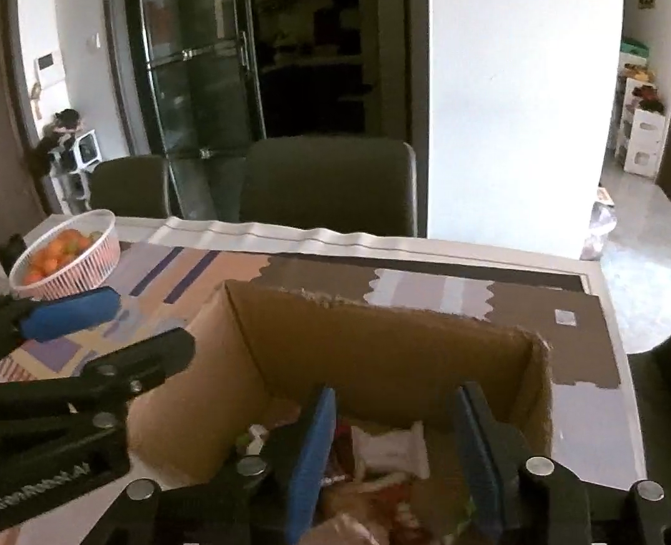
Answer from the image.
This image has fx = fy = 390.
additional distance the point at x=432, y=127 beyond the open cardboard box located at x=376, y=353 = 92.7 cm
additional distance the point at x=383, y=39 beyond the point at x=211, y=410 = 96.3 cm
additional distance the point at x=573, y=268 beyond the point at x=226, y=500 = 42.2 cm
